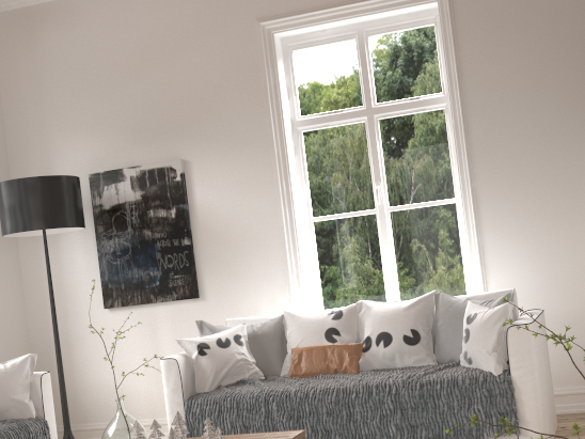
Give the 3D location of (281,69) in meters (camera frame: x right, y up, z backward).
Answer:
(-0.07, 0.95, -6.11)

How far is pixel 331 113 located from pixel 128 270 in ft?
5.53

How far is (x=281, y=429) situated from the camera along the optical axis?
4.72m

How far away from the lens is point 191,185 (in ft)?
20.3

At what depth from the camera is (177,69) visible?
624 centimetres

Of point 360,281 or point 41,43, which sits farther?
point 41,43

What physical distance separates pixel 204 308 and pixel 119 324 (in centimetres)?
63

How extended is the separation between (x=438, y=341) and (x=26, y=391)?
2151 mm

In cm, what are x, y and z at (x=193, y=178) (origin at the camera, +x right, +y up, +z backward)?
(-64, 26, -620)

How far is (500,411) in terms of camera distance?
14.3 ft

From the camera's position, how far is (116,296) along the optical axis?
20.7 feet

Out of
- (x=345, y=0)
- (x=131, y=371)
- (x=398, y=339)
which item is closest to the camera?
(x=398, y=339)

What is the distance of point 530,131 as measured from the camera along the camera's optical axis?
550 cm

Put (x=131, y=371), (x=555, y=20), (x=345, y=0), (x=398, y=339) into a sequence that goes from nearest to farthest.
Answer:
(x=398, y=339) < (x=555, y=20) < (x=345, y=0) < (x=131, y=371)

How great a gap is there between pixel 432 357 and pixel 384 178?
1.45 meters

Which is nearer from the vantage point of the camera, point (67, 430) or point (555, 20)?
point (555, 20)

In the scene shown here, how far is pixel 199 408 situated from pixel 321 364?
68 centimetres

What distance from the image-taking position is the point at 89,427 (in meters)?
6.41

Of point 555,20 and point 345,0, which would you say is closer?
point 555,20

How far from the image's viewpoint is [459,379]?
4463 millimetres

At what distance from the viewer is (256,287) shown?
6.04 metres

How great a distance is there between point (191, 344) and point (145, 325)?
127cm

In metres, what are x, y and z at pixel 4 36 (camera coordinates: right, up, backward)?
(-1.98, 1.25, -6.67)
